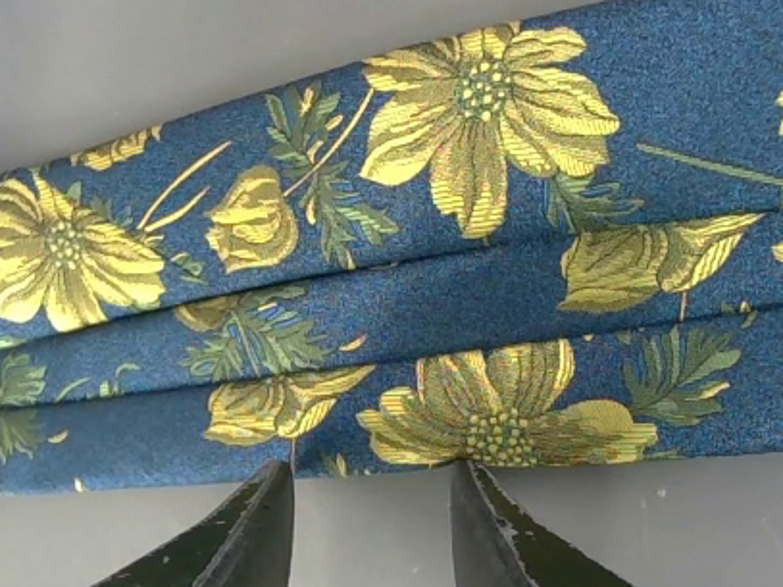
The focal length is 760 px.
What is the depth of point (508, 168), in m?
0.125
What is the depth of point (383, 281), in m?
0.141
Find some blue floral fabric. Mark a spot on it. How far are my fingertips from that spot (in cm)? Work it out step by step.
Where the fingertips would meet: pixel (371, 474), depth ≈ 14.9 cm
Blue floral fabric: pixel (691, 220), depth ≈ 12.2 cm
Forward = object depth - fingertip depth = 12.2 - 14.9 = -2.7 cm
Right of the fingertips ≈ 5.3 cm
Down from the fingertips ≈ -4.5 cm
Straight-line distance = √(forward² + right² + down²) = √((-2.7)² + 5.3² + (-4.5)²) = 7.5 cm
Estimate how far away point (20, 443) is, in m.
0.180
